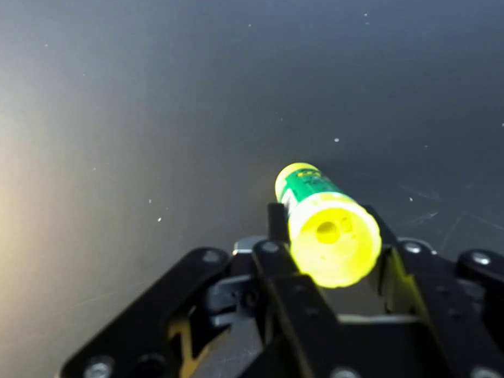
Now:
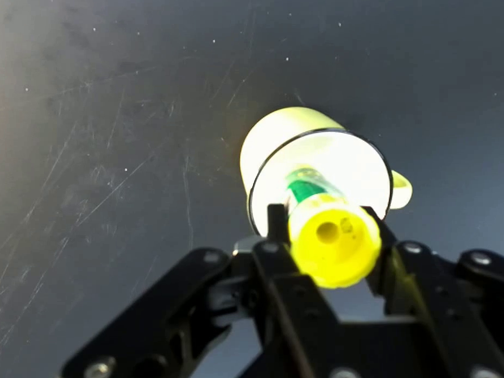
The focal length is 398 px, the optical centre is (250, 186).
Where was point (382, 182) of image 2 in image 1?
out of view
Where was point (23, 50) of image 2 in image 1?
hidden
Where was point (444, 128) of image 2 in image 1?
out of view
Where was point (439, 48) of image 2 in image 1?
out of view
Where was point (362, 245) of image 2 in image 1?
moved
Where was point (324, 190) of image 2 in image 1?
moved
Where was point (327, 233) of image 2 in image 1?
moved
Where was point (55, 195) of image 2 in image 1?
out of view
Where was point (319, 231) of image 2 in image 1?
moved
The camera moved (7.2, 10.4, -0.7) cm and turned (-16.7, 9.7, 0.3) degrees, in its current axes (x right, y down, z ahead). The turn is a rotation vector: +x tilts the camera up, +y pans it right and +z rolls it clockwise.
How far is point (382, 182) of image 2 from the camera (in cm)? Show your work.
Match in image 1: out of view, so can't triangulate
Estimated depth: about 25.3 cm
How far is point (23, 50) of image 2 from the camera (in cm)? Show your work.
Match in image 1: hidden, so can't triangulate
Estimated depth: about 27.1 cm
